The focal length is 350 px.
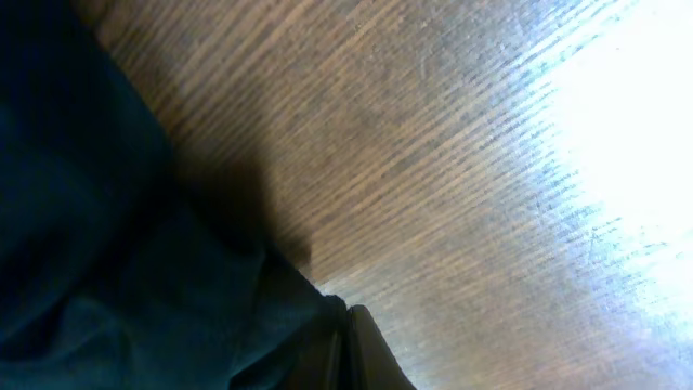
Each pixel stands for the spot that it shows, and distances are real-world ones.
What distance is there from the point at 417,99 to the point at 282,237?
0.06 m

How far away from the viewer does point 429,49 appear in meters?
0.08

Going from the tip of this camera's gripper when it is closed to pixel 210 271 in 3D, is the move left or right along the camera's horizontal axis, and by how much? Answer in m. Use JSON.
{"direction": "left", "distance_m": 0.040}

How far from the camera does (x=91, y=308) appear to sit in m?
0.11

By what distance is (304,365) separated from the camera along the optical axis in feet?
0.20

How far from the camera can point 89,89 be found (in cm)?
8.8

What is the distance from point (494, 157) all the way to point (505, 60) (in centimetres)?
2.5

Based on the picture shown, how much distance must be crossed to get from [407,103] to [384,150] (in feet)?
0.04

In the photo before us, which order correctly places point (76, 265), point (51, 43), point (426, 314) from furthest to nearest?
point (426, 314) → point (76, 265) → point (51, 43)

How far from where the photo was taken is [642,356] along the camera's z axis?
0.13 meters

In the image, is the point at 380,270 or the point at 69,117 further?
the point at 380,270

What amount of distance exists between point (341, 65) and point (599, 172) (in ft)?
0.24

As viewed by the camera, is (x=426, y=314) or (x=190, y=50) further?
(x=426, y=314)

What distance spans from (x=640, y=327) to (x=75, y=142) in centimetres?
18.5

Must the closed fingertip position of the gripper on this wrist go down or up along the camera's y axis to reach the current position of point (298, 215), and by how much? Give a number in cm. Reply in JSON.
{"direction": "up", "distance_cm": 2.8}

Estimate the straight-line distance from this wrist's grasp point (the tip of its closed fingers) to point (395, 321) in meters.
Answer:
0.04

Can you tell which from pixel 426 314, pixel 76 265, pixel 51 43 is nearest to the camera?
pixel 51 43

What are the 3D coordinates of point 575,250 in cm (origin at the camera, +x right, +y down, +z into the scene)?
(7.1, 1.7, 10.6)

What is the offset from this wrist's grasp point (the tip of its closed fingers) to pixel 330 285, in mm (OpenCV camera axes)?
(-4, -4, 25)

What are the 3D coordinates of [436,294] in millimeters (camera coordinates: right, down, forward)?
(32, 34, 119)

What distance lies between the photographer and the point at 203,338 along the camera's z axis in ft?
0.36

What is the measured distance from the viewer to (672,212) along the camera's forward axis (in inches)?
3.84

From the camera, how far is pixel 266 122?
0.306ft

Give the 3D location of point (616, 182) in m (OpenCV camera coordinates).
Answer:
(0.074, -0.003, 0.095)

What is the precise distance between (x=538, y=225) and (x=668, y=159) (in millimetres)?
35

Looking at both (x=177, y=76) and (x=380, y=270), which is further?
(x=380, y=270)

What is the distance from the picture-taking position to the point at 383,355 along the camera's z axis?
2.54 inches
